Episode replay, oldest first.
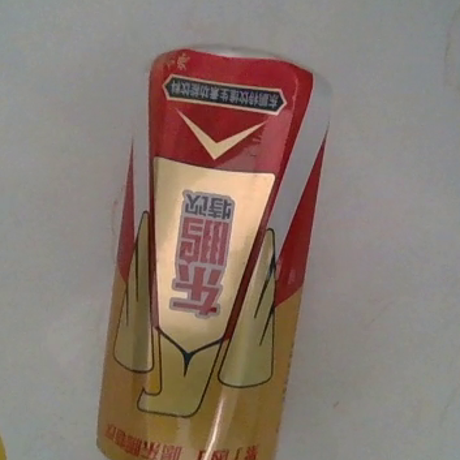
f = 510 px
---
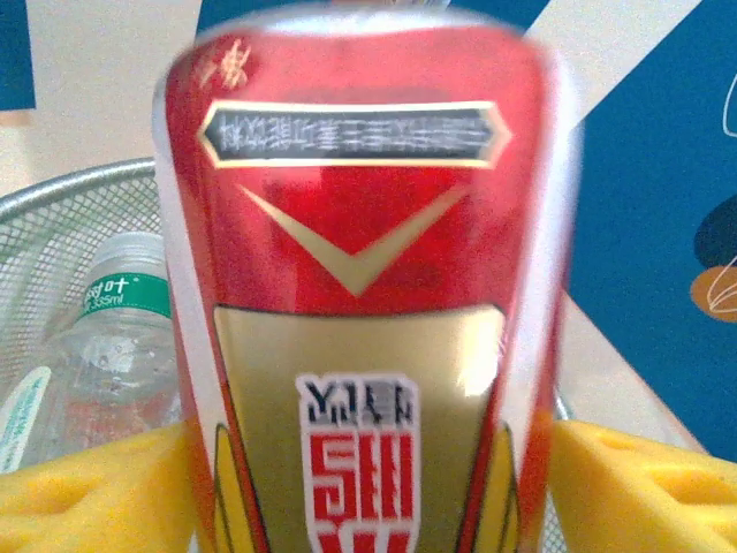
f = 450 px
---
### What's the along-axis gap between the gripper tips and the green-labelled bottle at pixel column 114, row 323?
6.3 cm

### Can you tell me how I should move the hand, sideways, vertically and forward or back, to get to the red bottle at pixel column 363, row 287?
Left: 0.2 cm, up: 4.1 cm and back: 1.0 cm

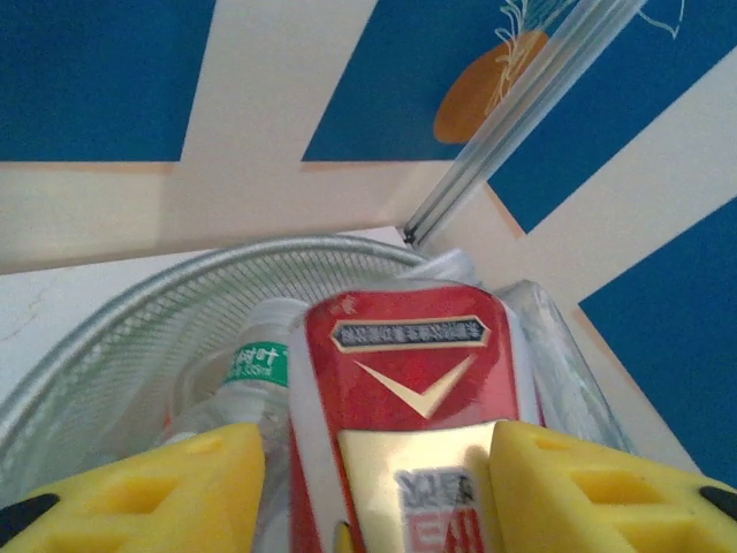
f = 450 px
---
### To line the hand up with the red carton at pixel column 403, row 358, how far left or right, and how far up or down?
Right: 0.6 cm and up: 1.0 cm

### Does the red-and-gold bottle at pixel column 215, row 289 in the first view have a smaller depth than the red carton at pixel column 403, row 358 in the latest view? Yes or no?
No

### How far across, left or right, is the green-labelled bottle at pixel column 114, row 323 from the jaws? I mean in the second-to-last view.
Left: 9.0 cm

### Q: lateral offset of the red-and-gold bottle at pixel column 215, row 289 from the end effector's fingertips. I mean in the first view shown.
Left: 1.2 cm

